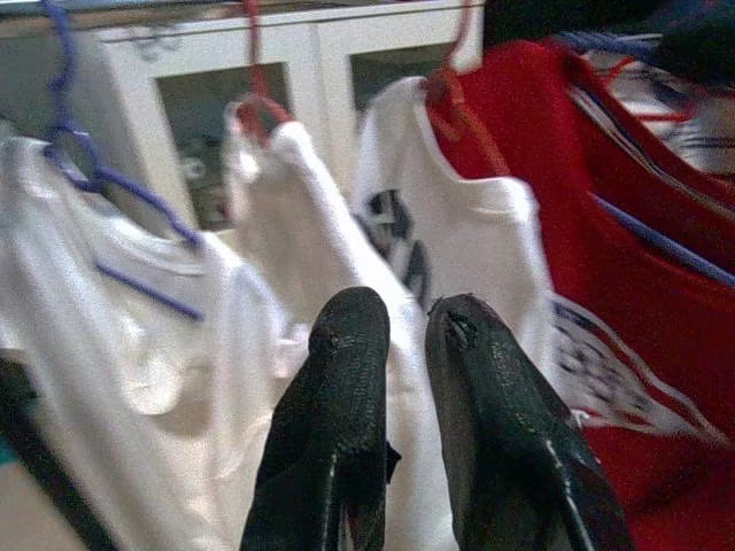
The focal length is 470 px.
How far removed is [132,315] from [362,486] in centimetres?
33.3

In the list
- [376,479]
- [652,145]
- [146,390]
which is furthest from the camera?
[146,390]

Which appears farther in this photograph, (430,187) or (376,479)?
(430,187)

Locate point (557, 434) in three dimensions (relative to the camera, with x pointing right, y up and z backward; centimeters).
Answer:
(2.4, -2.1, -6.0)

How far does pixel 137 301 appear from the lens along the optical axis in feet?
1.10

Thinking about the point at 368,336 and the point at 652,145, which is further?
the point at 652,145

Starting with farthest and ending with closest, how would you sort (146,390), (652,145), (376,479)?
(146,390)
(652,145)
(376,479)

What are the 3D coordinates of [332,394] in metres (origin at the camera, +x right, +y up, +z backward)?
(-0.005, -0.017, -0.066)

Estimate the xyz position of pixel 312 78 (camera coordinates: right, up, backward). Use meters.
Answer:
(-0.113, 0.382, -0.910)

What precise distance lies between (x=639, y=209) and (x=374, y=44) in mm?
801

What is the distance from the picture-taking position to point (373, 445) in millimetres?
61

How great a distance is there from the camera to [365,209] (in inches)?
16.13

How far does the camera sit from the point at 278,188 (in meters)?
0.31

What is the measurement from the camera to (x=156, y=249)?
1.016ft

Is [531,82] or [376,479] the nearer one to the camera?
[376,479]

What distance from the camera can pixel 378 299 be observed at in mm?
91

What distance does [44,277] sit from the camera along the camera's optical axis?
32.0cm

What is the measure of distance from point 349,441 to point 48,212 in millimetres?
332

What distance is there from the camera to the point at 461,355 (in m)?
0.07

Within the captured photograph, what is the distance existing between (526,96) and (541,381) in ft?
0.87

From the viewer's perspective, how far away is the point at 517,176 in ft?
1.01

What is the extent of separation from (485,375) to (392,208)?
0.33 m
